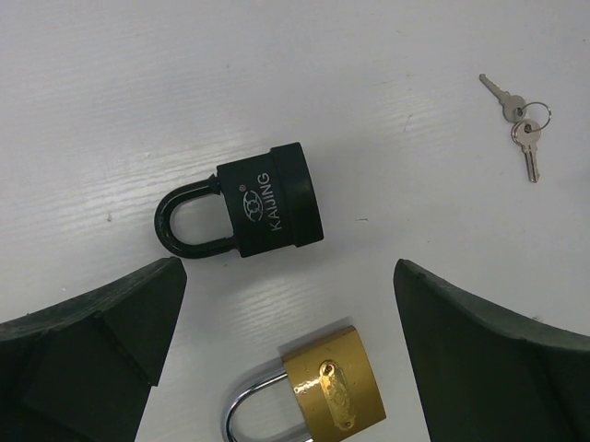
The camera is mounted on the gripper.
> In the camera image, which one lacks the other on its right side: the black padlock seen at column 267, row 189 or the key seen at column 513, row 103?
The key.
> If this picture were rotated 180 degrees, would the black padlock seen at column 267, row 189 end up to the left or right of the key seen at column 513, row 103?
Right.
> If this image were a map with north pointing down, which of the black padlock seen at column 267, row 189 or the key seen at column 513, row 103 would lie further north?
The black padlock.
